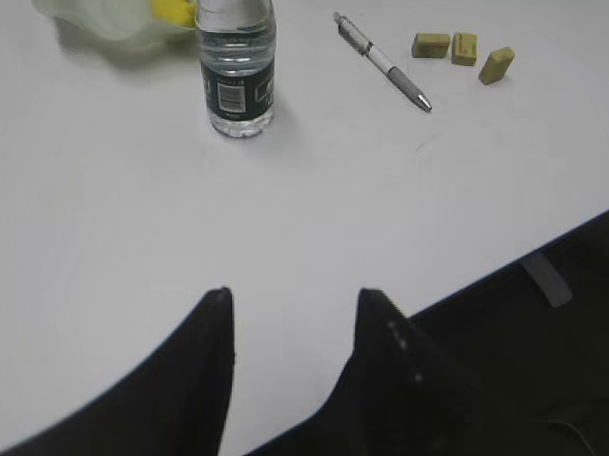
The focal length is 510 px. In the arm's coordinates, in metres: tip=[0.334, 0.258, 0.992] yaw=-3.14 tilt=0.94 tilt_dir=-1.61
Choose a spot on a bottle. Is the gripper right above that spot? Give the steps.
Bottle: at (235, 22)
Spot straight below the gripper: (266, 449)
Error right in the image ≈ -0.031 m
Error up in the image ≈ 0.243 m
Image right, in the arm's axes = (cos(yaw), sin(yaw)) = (cos(-3.14), sin(-3.14)) = (-1.000, -0.002)
Image up, in the arm's axes = (-sin(yaw), cos(yaw)) = (0.002, -1.000)
Move = error right · image right + error up · image up = -0.031 · (-1.000, -0.002) + 0.243 · (0.002, -1.000) = (0.031, -0.243) m
New position = tip + move = (0.334, 0.258) + (0.031, -0.243) = (0.365, 0.015) m
Distance to move = √(0.031² + (-0.243)²) = 0.245 m
Lined up (within 0.02 m)? 0.245 ≥ 0.02, so no
